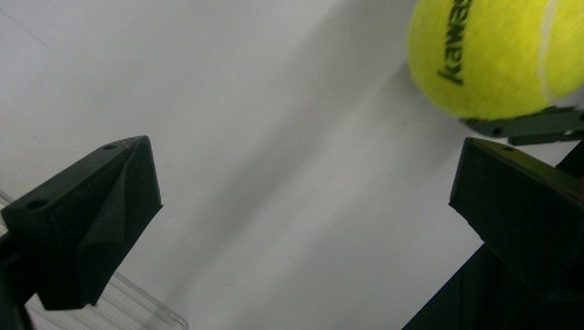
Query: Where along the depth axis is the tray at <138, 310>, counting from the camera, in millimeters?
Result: Depth: 186 mm.
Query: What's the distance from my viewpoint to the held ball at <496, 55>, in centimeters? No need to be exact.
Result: Maybe 10 cm.
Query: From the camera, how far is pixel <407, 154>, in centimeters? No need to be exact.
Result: Around 19 cm.
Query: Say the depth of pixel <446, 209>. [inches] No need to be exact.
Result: 8 in, roughly.
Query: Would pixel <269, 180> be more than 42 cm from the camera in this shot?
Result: no
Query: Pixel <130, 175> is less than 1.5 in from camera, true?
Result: no
